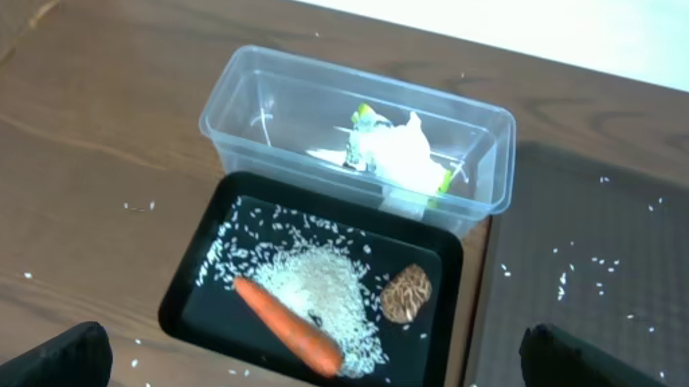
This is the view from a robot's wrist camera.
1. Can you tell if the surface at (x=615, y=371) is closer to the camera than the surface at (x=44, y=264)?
yep
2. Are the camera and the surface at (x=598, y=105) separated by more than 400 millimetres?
yep
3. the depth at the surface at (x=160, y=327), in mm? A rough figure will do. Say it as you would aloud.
four hundred seventeen millimetres
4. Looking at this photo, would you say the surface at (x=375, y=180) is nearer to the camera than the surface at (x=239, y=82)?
yep
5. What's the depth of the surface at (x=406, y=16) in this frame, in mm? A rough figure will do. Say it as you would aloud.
six hundred seventy millimetres
